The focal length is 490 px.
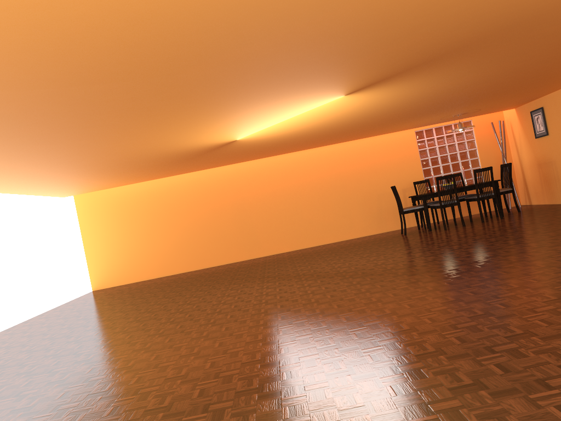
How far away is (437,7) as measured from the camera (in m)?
2.71

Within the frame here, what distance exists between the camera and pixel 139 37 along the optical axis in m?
2.32

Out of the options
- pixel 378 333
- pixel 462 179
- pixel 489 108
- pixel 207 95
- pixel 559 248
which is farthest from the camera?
pixel 462 179

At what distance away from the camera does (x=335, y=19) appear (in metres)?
2.59

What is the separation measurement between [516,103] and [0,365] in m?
7.75

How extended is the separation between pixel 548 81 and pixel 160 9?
5.74 metres

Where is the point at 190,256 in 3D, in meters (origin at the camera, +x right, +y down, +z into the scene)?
(-1.63, 0.84, 8.83)

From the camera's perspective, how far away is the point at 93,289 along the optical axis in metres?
8.80

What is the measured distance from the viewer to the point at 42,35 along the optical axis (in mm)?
2091

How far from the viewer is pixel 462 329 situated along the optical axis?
8.10 feet

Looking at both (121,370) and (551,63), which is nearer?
(121,370)

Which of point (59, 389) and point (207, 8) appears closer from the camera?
point (207, 8)

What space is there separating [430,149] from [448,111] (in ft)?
6.21

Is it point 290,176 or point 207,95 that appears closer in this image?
point 207,95

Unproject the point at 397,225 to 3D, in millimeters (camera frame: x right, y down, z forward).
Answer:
(2140, 266, 8890)

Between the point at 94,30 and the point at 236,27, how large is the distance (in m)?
0.67

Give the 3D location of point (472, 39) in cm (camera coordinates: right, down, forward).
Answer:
(138, -123, 350)

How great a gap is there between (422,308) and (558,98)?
5.80 meters

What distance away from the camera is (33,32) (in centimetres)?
205

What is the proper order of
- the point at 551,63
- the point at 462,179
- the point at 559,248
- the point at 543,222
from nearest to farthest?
the point at 559,248 < the point at 551,63 < the point at 543,222 < the point at 462,179

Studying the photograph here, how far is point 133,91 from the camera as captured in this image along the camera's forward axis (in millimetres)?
3149

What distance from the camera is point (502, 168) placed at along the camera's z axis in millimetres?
7968

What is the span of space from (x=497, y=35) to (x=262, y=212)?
578cm
